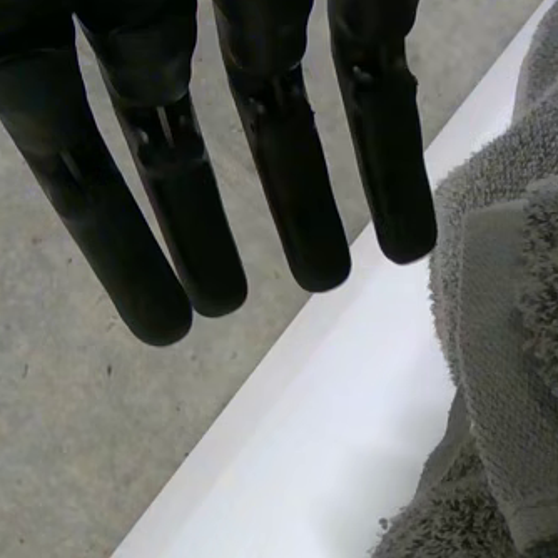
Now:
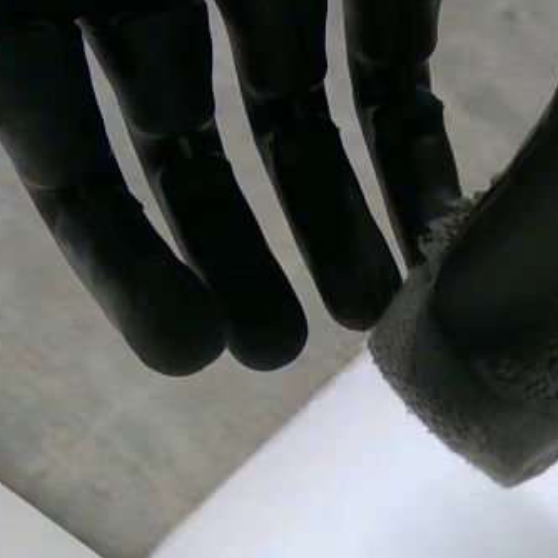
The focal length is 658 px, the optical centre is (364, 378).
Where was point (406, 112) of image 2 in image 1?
moved
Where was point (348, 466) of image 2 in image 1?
out of view
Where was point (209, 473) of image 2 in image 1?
out of view
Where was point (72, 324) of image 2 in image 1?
out of view
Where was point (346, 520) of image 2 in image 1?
out of view
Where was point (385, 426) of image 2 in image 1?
[186, 526]
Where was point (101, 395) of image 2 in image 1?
out of view
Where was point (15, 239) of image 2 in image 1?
out of view
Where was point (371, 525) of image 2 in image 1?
out of view
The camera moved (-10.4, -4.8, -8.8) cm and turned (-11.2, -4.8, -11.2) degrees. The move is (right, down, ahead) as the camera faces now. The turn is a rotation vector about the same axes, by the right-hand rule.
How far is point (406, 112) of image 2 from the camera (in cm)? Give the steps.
In image 1: it moved, so can't triangulate
Depth by eye ~ 13.9 cm
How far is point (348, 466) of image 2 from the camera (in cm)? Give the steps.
In image 1: out of view, so can't triangulate
Depth by eye ~ 52.2 cm
